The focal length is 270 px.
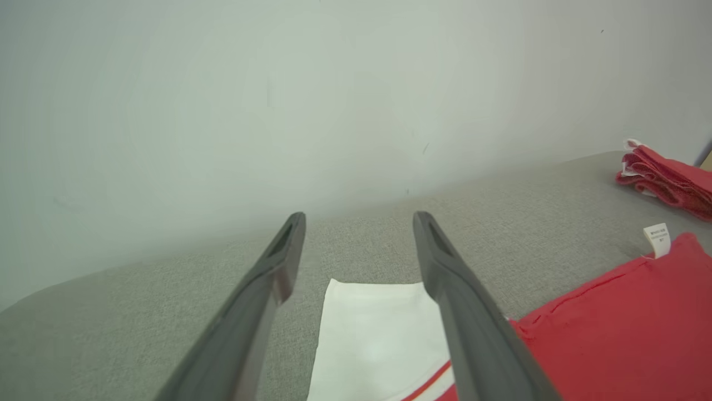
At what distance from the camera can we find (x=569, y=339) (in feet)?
0.599

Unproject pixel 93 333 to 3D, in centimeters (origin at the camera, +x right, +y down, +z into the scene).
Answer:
(-21.4, 9.9, 20.6)

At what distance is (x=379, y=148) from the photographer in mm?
463

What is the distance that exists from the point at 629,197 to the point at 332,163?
42.7 centimetres

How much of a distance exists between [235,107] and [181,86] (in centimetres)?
6.7

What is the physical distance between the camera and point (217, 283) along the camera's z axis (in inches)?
9.77

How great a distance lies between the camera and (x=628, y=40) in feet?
1.666

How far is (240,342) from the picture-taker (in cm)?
6.1

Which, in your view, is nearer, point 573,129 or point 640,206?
point 640,206

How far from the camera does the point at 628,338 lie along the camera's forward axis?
0.182 metres

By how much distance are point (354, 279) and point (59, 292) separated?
29.9 cm

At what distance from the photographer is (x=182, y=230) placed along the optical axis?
416mm

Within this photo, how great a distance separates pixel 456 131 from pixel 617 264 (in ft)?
1.085

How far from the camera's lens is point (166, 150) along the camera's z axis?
355 millimetres

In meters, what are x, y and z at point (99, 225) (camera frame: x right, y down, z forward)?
(-0.368, 0.020, 0.369)

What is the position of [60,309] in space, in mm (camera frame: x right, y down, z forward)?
(-272, 90, 230)

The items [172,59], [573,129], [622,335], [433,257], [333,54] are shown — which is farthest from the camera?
[573,129]

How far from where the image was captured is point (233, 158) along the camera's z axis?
392mm

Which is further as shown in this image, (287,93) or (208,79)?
(287,93)

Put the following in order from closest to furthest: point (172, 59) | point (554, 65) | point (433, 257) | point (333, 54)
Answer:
point (433, 257), point (172, 59), point (333, 54), point (554, 65)

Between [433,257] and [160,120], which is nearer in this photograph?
[433,257]

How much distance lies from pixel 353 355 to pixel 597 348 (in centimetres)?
17.1

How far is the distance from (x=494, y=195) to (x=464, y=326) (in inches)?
13.52
